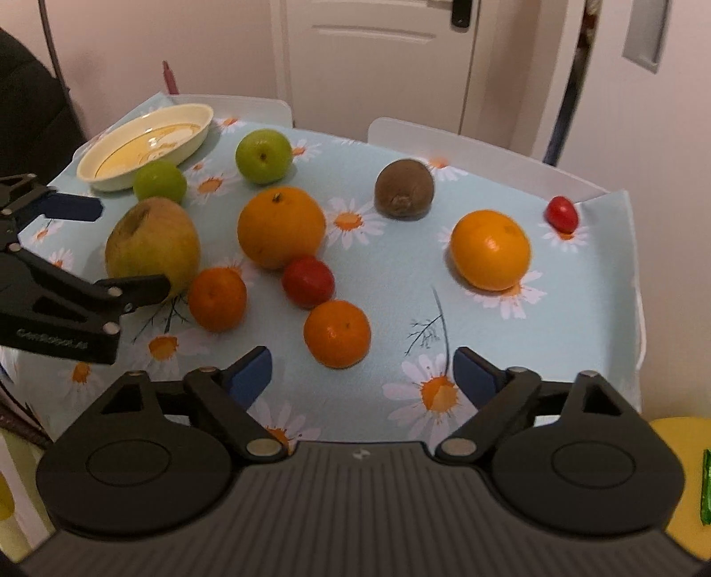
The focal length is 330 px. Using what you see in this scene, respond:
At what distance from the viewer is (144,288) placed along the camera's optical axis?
153 millimetres

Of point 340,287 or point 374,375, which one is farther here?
point 340,287

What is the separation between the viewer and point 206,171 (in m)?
0.322

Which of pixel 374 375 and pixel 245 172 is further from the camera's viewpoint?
pixel 245 172

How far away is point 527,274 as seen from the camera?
0.768ft

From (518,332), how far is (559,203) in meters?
0.141

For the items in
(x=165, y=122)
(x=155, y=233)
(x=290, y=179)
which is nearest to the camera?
(x=155, y=233)

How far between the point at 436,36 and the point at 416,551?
47.90 inches

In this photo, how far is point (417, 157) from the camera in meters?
0.332

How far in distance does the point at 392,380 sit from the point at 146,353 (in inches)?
6.26

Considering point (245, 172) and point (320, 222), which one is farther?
point (245, 172)

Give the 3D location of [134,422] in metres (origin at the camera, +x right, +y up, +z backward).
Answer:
(-0.050, -0.033, -0.055)

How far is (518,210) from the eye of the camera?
0.931ft

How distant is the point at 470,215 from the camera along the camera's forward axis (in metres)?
0.219

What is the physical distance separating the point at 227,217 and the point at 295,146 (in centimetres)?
13.2

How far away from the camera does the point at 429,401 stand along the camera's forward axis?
17.2cm

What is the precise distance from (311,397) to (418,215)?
0.173 meters

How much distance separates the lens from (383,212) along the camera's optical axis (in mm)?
275

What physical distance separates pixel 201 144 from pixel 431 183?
276 mm

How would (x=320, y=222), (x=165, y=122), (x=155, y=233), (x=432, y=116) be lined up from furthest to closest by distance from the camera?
(x=432, y=116), (x=165, y=122), (x=320, y=222), (x=155, y=233)

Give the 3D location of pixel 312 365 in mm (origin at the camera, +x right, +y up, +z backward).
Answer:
(-28, -52, -185)

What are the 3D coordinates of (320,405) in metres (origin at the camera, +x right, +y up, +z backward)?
(-0.022, -0.070, -0.169)

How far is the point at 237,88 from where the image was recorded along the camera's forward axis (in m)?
1.087
